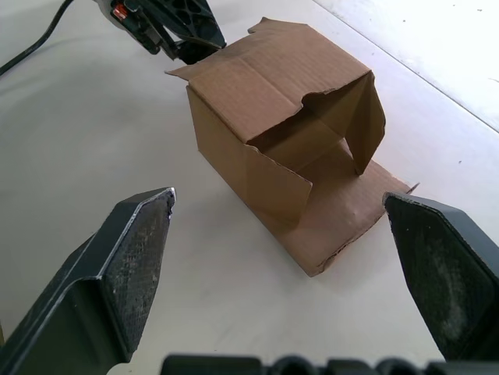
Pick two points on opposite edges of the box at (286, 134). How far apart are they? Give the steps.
Physical size ≈ 11.6 cm
Opposite edges: (229, 185), (364, 66)
Size in pixels = √((364 - 229)² + (185 - 66)²) = 180 px
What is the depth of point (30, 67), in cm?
27.8
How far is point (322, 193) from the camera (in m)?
0.219
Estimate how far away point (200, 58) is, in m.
0.233
